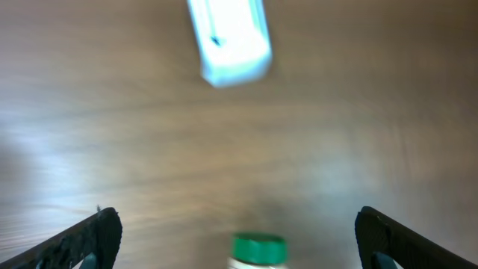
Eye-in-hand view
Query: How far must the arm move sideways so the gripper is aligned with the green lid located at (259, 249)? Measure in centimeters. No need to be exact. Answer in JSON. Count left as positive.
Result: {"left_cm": -2}
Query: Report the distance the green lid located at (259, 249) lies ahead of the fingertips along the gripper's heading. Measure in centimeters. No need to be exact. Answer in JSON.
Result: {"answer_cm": 12}
